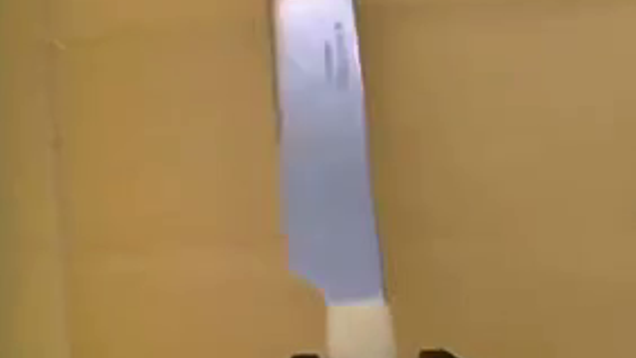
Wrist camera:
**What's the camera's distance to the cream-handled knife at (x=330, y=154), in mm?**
127 millimeters

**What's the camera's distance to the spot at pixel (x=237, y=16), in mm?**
156 millimeters

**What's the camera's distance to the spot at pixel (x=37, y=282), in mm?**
156 millimeters

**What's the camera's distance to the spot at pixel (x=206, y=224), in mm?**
150 millimeters

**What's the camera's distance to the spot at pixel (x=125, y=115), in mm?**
158 millimeters

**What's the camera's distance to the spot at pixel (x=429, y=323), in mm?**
137 millimeters

